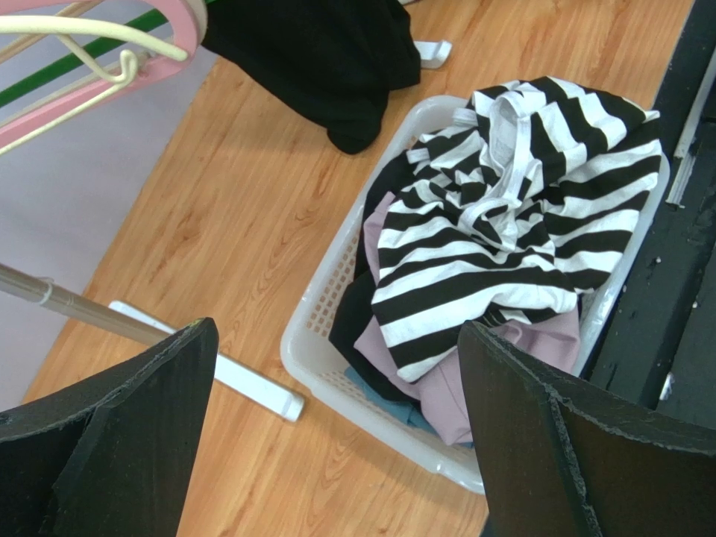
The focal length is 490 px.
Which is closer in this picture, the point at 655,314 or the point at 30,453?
the point at 30,453

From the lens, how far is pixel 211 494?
589 millimetres

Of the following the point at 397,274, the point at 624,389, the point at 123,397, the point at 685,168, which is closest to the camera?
the point at 123,397

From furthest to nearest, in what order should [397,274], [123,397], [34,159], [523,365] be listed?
[34,159]
[397,274]
[523,365]
[123,397]

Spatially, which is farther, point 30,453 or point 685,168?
point 685,168

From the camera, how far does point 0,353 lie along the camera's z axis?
0.715 meters

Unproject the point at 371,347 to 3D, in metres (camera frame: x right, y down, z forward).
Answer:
(0.011, 0.073, 0.445)

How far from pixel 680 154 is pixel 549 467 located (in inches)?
22.41

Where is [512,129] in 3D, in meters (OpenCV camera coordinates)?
(0.143, -0.129, 0.456)

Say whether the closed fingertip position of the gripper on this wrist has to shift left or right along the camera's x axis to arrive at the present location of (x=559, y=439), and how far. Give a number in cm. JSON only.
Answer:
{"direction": "right", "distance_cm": 4.0}

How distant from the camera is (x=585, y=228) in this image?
1.405 feet

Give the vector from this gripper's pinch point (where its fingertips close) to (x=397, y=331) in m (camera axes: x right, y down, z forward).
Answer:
(0.038, 0.031, 0.246)

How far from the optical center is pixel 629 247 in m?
0.411

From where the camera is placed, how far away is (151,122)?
813 mm

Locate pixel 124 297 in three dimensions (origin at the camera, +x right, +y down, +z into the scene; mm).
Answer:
(-374, 46, 758)

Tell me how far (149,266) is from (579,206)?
62.1 centimetres

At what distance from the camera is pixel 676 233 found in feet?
1.658

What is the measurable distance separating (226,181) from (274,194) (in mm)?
101

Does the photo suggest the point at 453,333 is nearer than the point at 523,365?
No

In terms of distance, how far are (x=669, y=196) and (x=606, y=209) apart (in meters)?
0.138

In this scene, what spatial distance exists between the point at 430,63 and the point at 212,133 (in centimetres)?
37.7

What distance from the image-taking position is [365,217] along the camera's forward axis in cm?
51.2

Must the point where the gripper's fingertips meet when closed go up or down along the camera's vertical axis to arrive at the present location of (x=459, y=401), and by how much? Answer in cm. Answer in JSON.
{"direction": "down", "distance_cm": 8.8}

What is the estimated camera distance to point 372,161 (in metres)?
0.676

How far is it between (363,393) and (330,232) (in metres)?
0.254

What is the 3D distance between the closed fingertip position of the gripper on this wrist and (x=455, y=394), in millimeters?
278

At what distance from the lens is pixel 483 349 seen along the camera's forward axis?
0.124 metres
